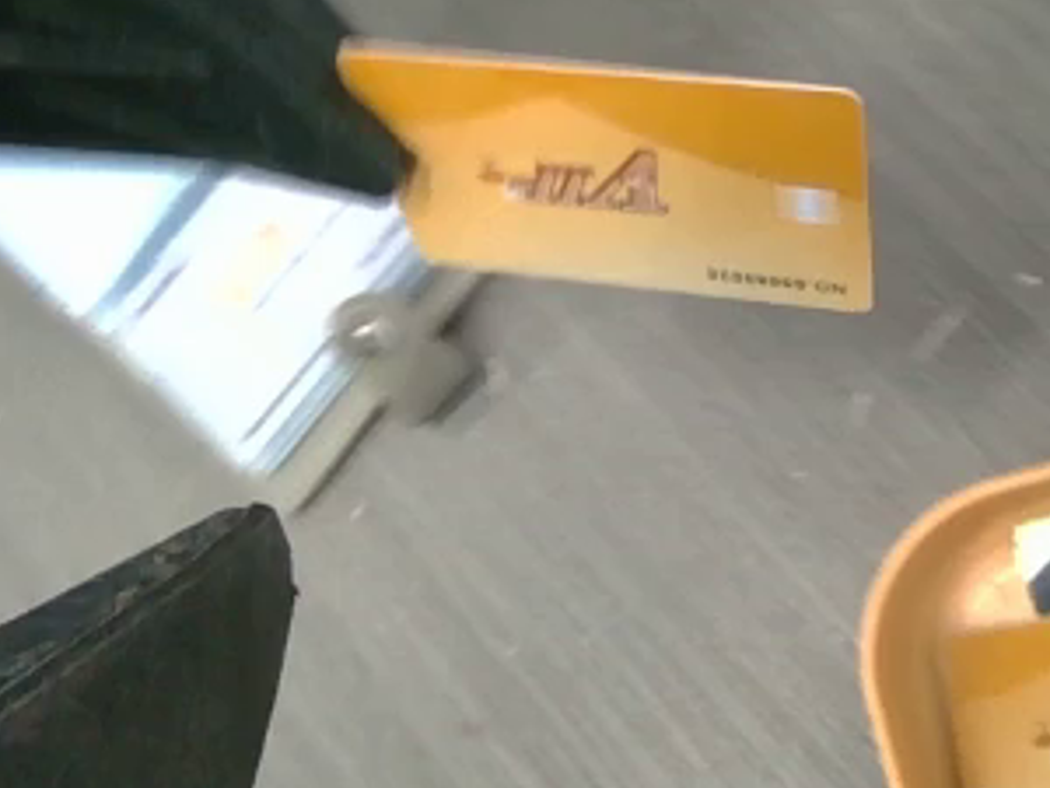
max dimension of the orange-and-white VIP card (cm):
7.5
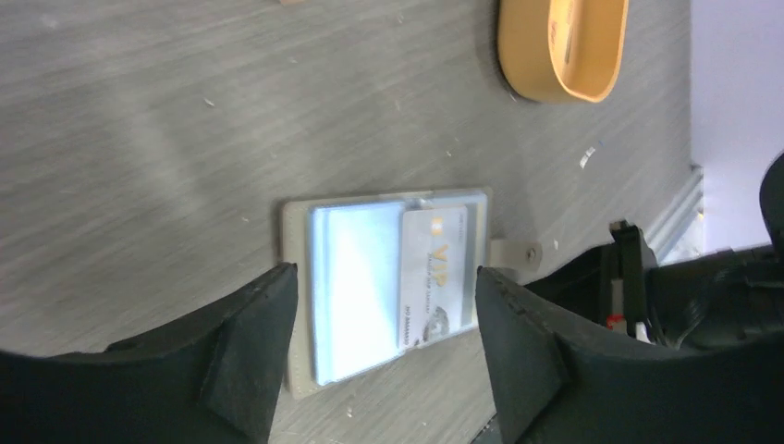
max dimension of the pale VIP credit card (cm):
8.5
